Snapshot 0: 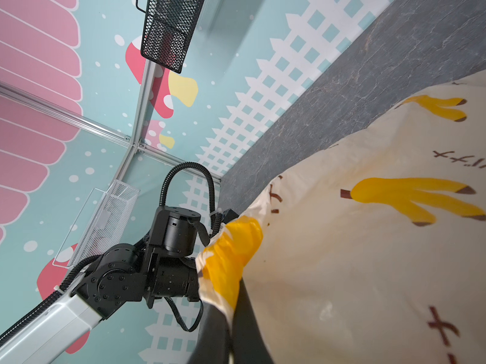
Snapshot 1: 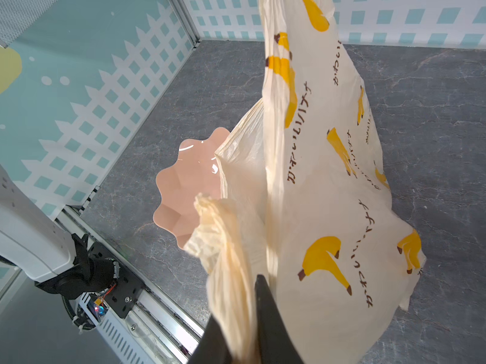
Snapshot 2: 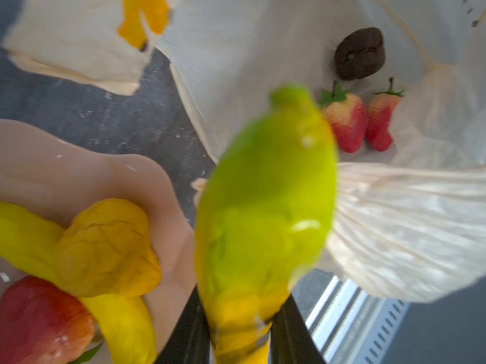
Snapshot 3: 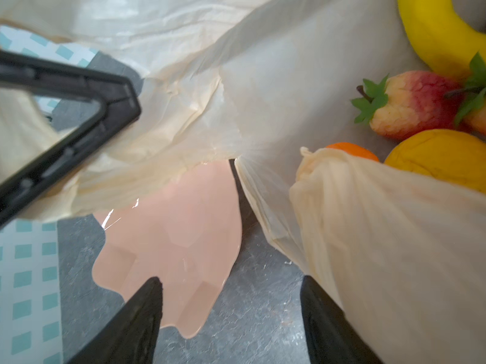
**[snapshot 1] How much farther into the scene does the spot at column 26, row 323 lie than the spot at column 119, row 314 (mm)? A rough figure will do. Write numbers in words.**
seventy-nine millimetres

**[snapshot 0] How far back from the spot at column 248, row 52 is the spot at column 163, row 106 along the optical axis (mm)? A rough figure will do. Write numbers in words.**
one hundred sixty-six millimetres

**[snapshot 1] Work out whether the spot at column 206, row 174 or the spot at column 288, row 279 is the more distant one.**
the spot at column 206, row 174

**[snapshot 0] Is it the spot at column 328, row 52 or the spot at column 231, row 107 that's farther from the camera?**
the spot at column 231, row 107

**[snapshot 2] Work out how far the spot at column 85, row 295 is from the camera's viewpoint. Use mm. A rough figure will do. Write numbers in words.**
one hundred thirty-six millimetres

